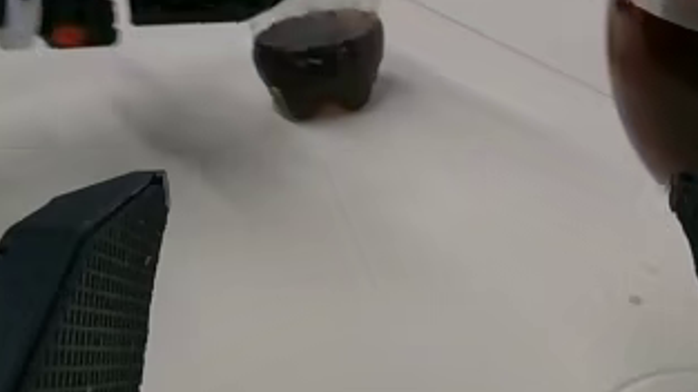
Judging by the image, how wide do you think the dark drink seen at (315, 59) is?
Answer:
61 millimeters
